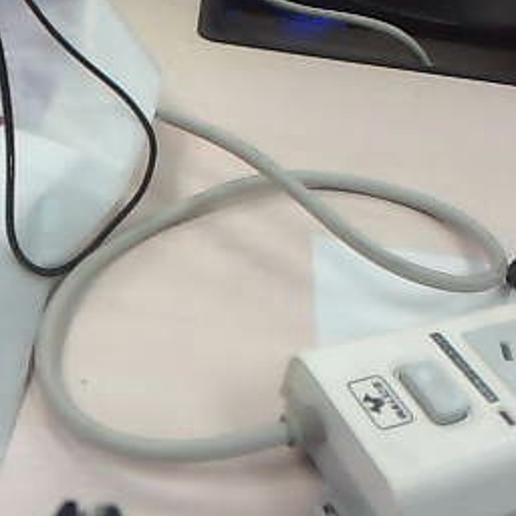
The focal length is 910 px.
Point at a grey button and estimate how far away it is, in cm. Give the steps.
Position in the image: (428, 381)
Endpoints: (413, 364), (459, 420)
Size in the image = sqrt((459 - 413)^2 + (420 - 364)^2) = 72 px
Real size: about 2.1 cm
Depth = focal length * real size / size in the image = 910 * 2.1 / 72 = 26.5 cm
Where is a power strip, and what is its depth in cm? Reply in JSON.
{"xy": [450, 424], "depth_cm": 26.2}
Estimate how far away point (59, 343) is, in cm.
31.7
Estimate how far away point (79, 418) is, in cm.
28.4
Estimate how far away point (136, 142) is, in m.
0.375
